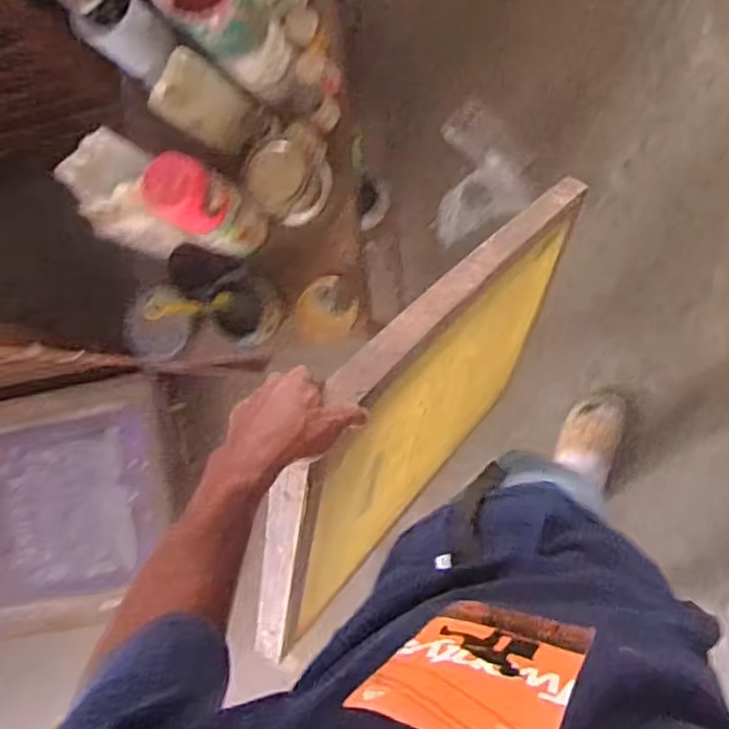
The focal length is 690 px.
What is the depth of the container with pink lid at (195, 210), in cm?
106.9
